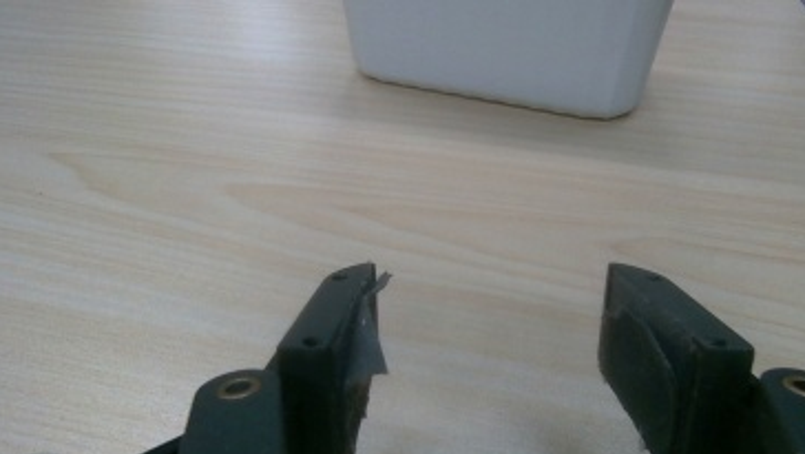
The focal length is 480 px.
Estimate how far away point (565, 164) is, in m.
0.20
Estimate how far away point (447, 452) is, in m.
0.12
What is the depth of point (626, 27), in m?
0.19
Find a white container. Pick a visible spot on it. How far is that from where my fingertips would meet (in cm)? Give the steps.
Where the fingertips would meet: pixel (484, 293), depth: about 11.2 cm
White container: pixel (556, 56), depth: about 20.4 cm
Ahead = object depth - fingertip depth = 20.4 - 11.2 = 9.2 cm
Right of the fingertips: about 3.8 cm
Down from the fingertips: about -9.5 cm
Distance = sqrt(ahead^2 + right^2 + down^2) = sqrt(9.2^2 + 3.8^2 + (-9.5)^2) = 13.8 cm
